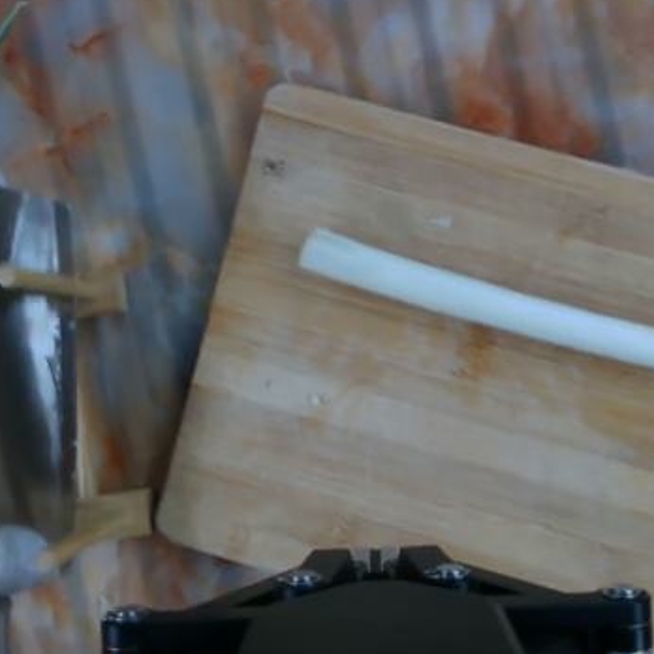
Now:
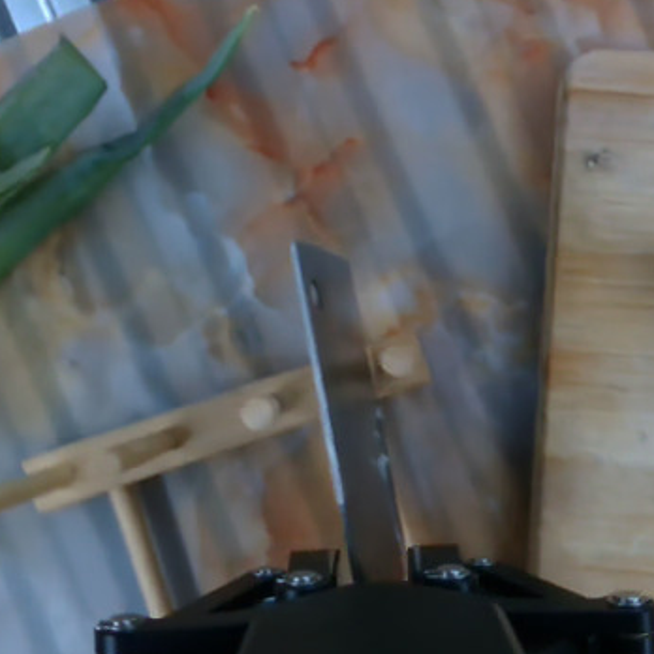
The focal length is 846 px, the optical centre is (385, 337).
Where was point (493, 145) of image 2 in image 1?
[213, 140]
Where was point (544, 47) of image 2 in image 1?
[266, 72]
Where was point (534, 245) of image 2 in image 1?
[229, 223]
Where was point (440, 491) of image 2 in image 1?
[121, 395]
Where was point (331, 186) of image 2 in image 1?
[84, 148]
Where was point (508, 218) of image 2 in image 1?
[213, 199]
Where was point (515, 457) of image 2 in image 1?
[183, 382]
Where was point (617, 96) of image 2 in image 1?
[299, 122]
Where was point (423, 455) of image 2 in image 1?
[114, 366]
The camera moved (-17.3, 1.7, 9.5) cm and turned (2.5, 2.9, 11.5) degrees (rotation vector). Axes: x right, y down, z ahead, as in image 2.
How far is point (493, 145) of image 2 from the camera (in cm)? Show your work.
Same point in image 1: (213, 140)
Lens distortion: small
Without the rotation = (213, 140) rotated by (-2.5, -2.9, -11.5) degrees = (137, 219)
Disparity in x = 137 - 493 = -356 px
Pixels from centre = 137 - 385 = -248 px
Depth = (focal length * move right - pixels from centre * move ahead) / disparity = (846 * (-17.3) - (-248) * 9.5) / (-356) = (-14635.8 - (-2356)) / (-356) = -12279.8 / (-356) = 34.5 cm
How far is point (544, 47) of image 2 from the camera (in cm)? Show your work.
Same point in image 1: (266, 72)
Lens distortion: small
Without the rotation = (266, 72) rotated by (-2.5, -2.9, -11.5) degrees = (177, 142)
Disparity in x = 177 - 544 = -367 px
Pixels from centre = 177 - 385 = -208 px
Depth = (focal length * move right - pixels from centre * move ahead) / disparity = (846 * (-17.3) - (-208) * 9.5) / (-367) = (-14635.8 - (-1976)) / (-367) = -12659.8 / (-367) = 34.5 cm
